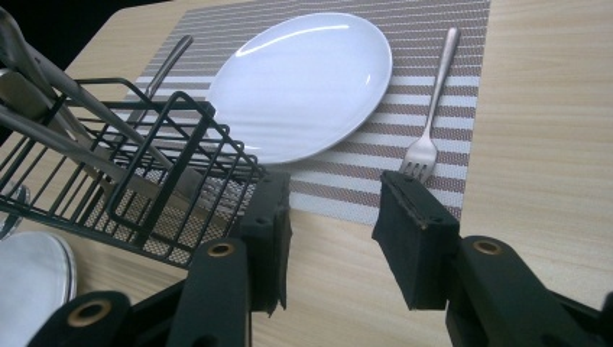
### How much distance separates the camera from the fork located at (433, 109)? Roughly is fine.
26 centimeters.

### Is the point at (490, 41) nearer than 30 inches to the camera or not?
Yes.

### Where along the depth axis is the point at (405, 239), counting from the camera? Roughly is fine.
8 centimeters.

